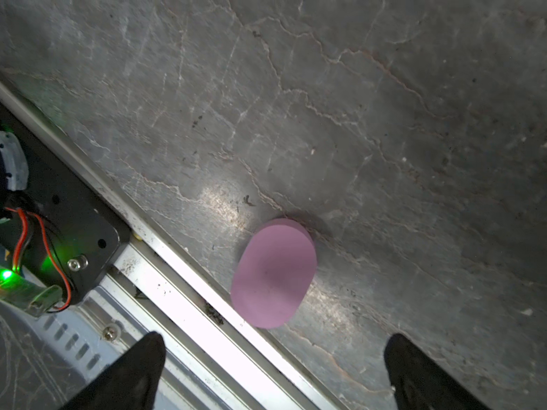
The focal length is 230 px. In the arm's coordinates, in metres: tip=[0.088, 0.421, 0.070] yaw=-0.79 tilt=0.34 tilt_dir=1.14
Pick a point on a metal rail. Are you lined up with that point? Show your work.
Metal rail: pixel (180, 276)
Where the gripper would land: (282, 297)
Gap right in the picture ≈ -0.074 m
Gap up in the picture ≈ -0.002 m
Picture right, in the arm's axes = (cos(yaw), sin(yaw)) = (cos(-0.79), sin(-0.79)) = (0.704, -0.710)
Picture up, in the arm's axes = (-sin(yaw), cos(yaw)) = (0.710, 0.704)
Move = gap right · picture right + gap up · picture up = -0.074 · (0.704, -0.710) + (-0.002) · (0.710, 0.704) = (-0.054, 0.051) m
New position = tip + move = (0.088, 0.421) + (-0.054, 0.051) = (0.034, 0.472) m
Distance to move = √((-0.054)² + 0.051²) = 0.074 m
Lined up (within 0.02 m)? 0.074 ≥ 0.02, so no
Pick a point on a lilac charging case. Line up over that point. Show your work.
Lilac charging case: pixel (274, 273)
Where the gripper would land: (282, 297)
Gap right in the picture ≈ -0.004 m
Gap up in the picture ≈ 0.014 m
Picture right, in the arm's axes = (cos(yaw), sin(yaw)) = (cos(-0.79), sin(-0.79)) = (0.704, -0.710)
Picture up, in the arm's axes = (-sin(yaw), cos(yaw)) = (0.710, 0.704)
Move = gap right · picture right + gap up · picture up = -0.004 · (0.704, -0.710) + 0.014 · (0.710, 0.704) = (0.007, 0.013) m
New position = tip + move = (0.088, 0.421) + (0.007, 0.013) = (0.095, 0.434) m
Distance to move = √(0.007² + 0.013²) = 0.015 m
Already lined up (within 0.02 m)? 0.015 < 0.02, so yes
